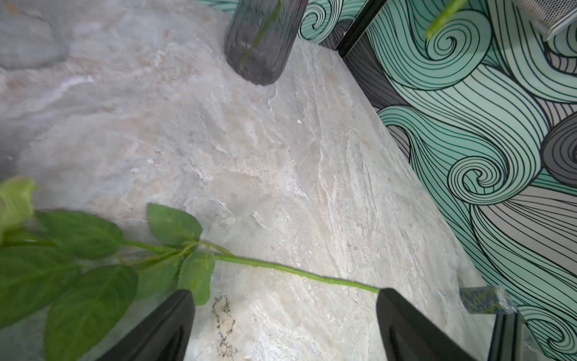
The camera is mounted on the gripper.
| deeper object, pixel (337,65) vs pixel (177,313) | Pixel (337,65). |
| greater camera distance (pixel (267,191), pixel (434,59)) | Pixel (434,59). |
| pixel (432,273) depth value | 35.6 cm. |
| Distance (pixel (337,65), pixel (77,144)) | 57.4 cm. |
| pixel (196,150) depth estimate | 23.0 cm. |
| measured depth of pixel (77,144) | 17.5 cm. |
